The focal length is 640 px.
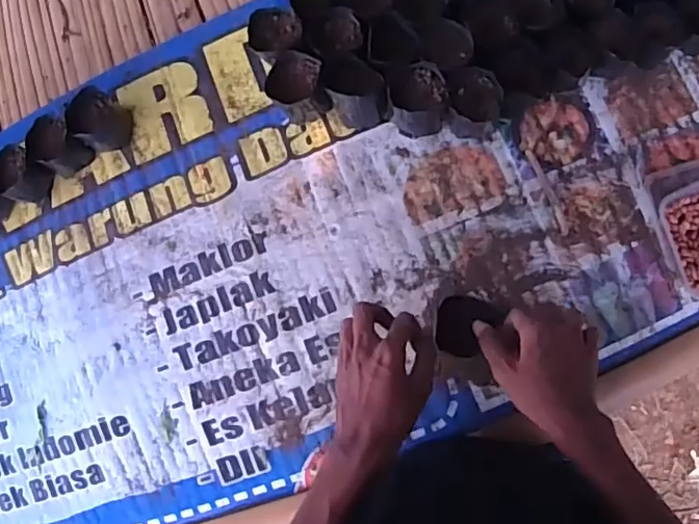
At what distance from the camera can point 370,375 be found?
543mm

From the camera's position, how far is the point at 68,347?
72.2 cm

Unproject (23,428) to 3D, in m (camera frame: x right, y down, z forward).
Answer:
(-0.417, 0.216, 0.725)

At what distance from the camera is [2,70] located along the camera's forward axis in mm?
797

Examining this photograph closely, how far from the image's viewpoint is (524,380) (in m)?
0.52

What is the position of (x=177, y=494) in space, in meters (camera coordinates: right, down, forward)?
(-0.198, 0.270, 0.686)

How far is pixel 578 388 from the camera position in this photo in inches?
19.75

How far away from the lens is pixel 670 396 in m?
1.34

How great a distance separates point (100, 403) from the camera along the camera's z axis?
2.338 ft

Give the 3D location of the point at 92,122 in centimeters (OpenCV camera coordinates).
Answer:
(-29.8, -15.9, 68.5)

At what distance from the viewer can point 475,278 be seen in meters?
0.67

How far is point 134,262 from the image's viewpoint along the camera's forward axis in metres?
0.72
